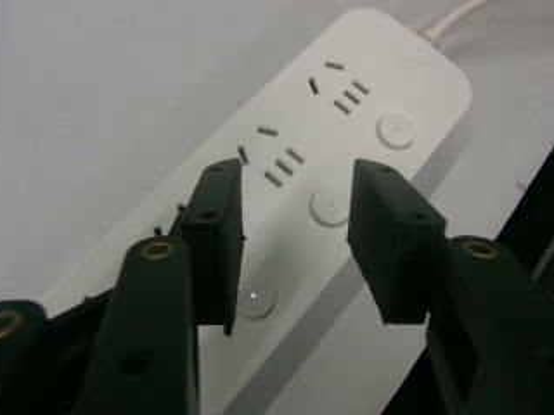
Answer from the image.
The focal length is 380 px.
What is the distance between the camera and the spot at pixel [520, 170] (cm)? 19 centimeters
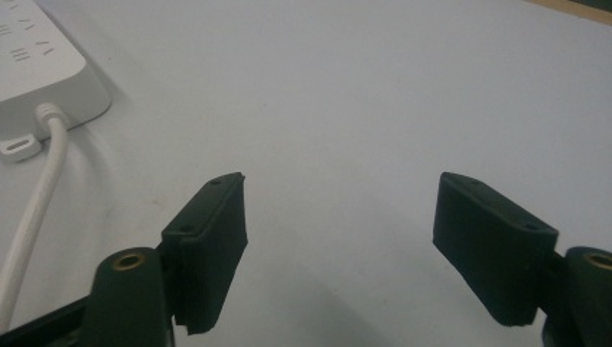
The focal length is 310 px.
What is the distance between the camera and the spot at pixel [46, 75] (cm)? 18 centimeters
